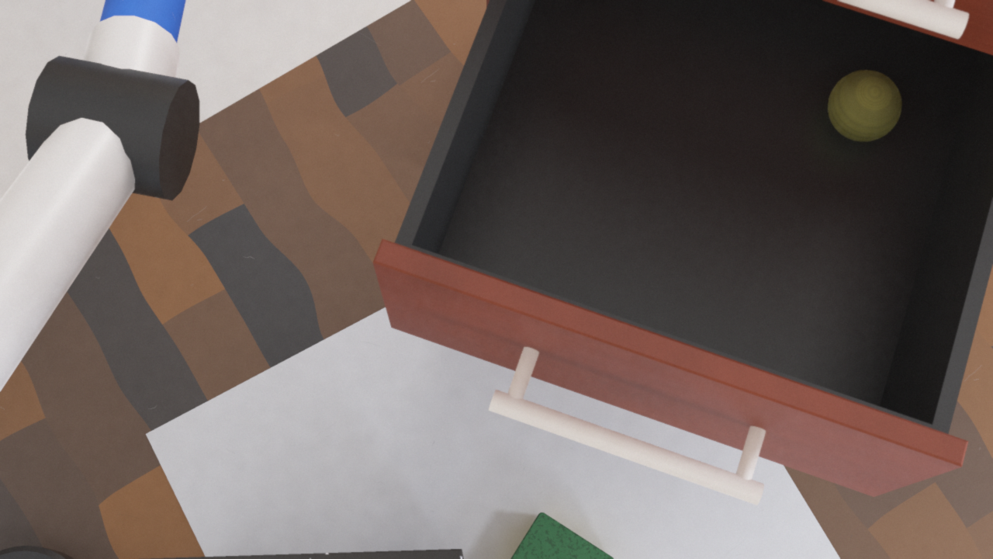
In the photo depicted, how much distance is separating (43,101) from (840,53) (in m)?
0.473

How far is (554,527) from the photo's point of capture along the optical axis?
0.950 metres

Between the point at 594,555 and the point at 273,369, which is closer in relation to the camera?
the point at 594,555

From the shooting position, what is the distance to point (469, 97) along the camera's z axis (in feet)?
2.077

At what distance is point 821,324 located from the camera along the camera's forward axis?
2.333ft

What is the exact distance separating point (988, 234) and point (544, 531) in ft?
1.443

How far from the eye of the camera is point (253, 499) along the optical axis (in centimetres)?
98.0

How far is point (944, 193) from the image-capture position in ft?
2.356

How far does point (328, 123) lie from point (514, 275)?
39.6cm

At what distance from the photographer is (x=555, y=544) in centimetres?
94.7

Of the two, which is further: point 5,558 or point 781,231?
point 5,558

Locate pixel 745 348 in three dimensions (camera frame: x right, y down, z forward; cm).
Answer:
(13.6, 3.8, 70.7)

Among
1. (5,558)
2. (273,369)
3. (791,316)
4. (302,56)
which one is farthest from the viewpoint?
(302,56)

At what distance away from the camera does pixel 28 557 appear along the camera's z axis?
933 millimetres

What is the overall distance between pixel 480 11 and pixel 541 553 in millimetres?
452

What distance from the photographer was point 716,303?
71.3 centimetres

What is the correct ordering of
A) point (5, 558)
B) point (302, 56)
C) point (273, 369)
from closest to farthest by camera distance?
point (5, 558) < point (273, 369) < point (302, 56)

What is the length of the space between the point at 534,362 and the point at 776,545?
0.423 meters

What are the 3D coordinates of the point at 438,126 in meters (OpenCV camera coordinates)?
(-0.047, -0.126, 1.062)

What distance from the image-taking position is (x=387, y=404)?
1000mm

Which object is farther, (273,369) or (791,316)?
(273,369)

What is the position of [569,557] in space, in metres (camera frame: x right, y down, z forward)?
(0.054, 0.203, 0.945)

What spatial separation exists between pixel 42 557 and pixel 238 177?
328 millimetres
